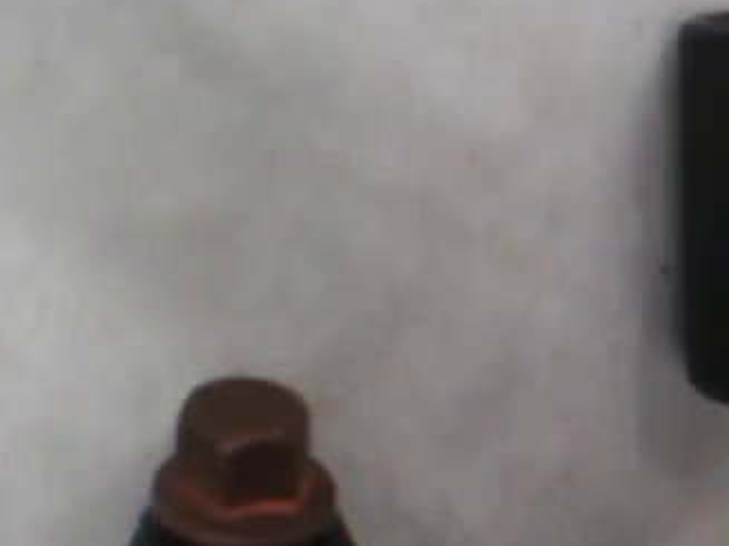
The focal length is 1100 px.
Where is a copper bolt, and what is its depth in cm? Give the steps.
Pixel: (244, 489)
Opposite edges: (163, 466), (319, 466)
Size in pixels = 319 - 163 = 156 px
Physical size ≈ 1.5 cm
Distance = focal length · physical size / size in pixels = 1100 · 1.5 / 156 = 10.6 cm
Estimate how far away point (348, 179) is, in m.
0.118
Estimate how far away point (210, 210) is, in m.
0.116
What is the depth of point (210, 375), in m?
0.119
